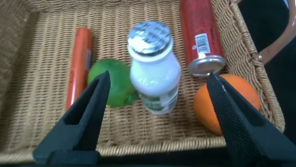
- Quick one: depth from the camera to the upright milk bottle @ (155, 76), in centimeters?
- 13.2 cm
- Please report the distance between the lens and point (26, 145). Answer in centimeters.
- 22.7 cm
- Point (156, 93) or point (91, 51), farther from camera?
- point (91, 51)
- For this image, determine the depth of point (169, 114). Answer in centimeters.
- 23.7 cm
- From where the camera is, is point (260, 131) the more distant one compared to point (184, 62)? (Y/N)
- N
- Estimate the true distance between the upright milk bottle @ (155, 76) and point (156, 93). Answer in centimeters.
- 2.2 cm
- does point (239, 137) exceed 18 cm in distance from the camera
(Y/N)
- N
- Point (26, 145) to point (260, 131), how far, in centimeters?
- 29.6 cm
